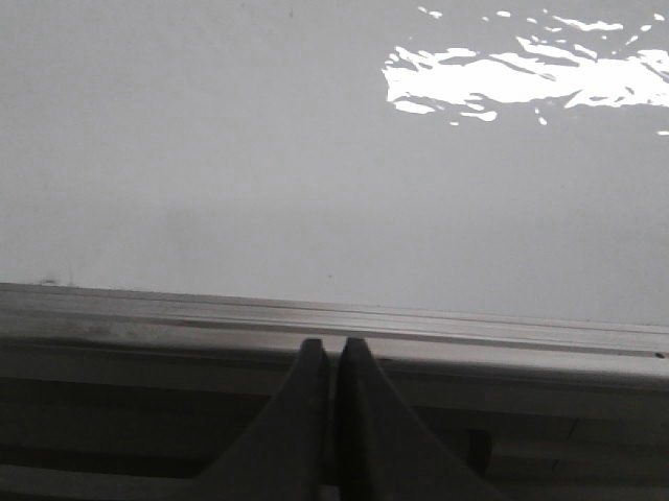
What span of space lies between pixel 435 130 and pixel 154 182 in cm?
10.8

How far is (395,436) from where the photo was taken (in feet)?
0.247

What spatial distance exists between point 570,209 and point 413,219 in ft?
0.186

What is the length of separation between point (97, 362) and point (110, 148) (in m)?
0.079

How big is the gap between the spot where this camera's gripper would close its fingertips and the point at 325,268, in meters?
0.075

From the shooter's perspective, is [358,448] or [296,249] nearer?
[358,448]

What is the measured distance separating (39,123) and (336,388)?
162 mm

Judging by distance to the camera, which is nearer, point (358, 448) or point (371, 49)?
point (358, 448)

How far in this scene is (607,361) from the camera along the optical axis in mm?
179

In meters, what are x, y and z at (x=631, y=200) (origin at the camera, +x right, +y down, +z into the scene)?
(0.107, -0.010, 0.188)

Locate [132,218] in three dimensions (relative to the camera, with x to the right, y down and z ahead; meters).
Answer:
(-0.076, -0.004, 0.193)

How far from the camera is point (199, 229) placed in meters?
0.192

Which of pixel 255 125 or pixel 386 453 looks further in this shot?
pixel 255 125

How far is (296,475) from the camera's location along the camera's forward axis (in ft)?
0.213

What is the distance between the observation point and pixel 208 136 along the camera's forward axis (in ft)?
0.647

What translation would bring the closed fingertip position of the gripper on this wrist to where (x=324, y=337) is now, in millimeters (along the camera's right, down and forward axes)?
(-3, 5, 65)

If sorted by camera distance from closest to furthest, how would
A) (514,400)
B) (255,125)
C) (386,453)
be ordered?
(386,453) → (514,400) → (255,125)

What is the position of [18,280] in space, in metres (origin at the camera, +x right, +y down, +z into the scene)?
(-0.116, 0.018, 0.190)

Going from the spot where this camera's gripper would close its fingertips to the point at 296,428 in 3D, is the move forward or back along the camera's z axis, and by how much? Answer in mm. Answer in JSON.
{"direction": "back", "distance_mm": 40}

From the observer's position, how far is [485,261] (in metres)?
0.187

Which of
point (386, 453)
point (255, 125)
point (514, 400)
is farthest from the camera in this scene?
point (255, 125)

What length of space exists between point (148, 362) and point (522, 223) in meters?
0.142

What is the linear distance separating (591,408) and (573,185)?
3.08 inches

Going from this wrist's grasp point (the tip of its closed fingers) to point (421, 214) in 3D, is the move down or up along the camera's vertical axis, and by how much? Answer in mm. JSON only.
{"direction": "up", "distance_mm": 39}

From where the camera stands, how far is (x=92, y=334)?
181 mm

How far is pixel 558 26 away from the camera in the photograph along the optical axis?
0.655 ft

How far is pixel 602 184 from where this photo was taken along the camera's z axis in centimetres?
18.9
